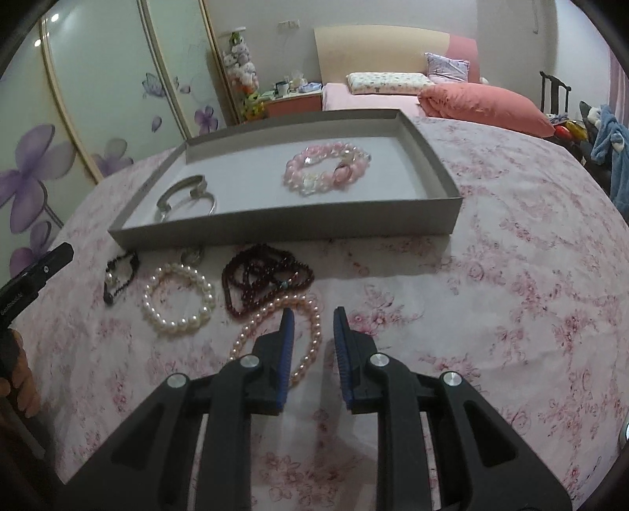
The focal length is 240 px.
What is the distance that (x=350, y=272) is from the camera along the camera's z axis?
0.159m

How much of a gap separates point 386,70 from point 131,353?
232.1cm

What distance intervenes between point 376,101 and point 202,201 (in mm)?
1507

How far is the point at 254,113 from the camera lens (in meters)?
1.814

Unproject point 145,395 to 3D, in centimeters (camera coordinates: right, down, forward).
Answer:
(-11.5, 9.5, 11.5)

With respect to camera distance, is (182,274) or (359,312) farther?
(182,274)

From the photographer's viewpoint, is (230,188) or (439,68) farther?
(439,68)

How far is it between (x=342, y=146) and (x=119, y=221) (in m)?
0.270

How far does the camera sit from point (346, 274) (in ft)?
0.518

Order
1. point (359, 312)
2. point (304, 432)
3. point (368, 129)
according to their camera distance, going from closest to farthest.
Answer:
1. point (304, 432)
2. point (359, 312)
3. point (368, 129)

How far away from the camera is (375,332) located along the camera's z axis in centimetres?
13.0

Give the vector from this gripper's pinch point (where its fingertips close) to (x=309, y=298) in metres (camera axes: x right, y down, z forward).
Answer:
(-0.004, -0.010, 0.022)

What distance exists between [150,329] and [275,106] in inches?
78.88

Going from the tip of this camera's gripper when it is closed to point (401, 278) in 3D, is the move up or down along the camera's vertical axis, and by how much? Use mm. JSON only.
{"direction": "up", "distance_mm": 23}

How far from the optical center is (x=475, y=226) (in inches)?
6.56

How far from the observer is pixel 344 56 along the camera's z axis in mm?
1501

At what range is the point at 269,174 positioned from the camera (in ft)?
0.836

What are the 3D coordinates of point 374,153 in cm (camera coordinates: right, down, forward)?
(6.9, -11.9, 25.4)

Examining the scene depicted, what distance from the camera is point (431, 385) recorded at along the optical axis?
69mm

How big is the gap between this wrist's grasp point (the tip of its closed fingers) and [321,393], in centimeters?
3.9

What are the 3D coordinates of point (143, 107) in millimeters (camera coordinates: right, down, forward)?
(-965, -844, 918)

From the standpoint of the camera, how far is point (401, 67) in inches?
59.30

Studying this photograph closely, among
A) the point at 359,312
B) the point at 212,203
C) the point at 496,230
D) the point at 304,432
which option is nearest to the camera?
the point at 304,432

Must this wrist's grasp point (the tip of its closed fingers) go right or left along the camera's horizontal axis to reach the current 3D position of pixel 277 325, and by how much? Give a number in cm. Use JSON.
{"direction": "left", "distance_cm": 2.3}

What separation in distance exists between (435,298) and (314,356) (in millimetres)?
82

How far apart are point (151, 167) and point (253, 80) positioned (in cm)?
184.1
